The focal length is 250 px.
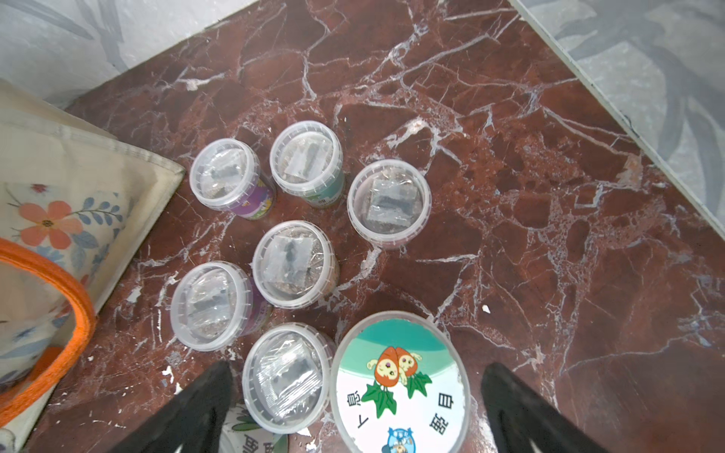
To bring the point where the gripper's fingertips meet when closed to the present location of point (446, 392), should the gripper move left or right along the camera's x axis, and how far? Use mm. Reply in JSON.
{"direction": "right", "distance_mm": 52}

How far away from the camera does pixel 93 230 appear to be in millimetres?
257

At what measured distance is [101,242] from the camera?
0.874 feet

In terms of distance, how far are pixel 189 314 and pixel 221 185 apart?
116 millimetres

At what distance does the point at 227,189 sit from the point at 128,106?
0.318 metres

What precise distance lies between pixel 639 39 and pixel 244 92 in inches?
18.43

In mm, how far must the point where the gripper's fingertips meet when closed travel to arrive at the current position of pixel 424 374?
75

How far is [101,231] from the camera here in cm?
26.4

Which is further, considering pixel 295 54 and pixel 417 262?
pixel 295 54

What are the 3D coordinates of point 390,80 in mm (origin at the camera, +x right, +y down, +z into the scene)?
(46, -176, 325)

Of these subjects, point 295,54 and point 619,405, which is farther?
point 295,54

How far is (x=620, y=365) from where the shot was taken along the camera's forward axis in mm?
205

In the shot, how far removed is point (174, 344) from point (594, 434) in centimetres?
39.7

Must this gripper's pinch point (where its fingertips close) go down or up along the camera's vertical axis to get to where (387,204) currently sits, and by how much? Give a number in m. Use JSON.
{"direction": "up", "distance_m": 0.069}

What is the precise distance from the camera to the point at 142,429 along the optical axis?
64 mm

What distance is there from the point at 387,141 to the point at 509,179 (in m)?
0.136

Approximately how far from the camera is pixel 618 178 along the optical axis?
24.3 cm

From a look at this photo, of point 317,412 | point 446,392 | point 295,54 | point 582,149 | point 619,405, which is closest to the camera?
point 446,392

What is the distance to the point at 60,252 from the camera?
0.232m

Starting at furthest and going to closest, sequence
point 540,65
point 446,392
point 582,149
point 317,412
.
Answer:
point 540,65 > point 582,149 > point 317,412 > point 446,392

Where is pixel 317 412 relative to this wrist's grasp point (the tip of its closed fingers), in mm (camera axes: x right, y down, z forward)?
(-27, 70, 84)

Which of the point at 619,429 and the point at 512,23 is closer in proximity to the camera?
the point at 619,429

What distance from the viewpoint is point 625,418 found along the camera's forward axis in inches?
7.72

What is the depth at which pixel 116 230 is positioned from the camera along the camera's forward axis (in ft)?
0.916

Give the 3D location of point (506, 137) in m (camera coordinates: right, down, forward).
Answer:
(0.165, -0.092, 0.276)

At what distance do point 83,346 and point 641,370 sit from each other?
18.61 inches

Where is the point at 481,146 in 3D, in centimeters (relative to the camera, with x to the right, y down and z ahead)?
(13.9, -8.3, 27.8)
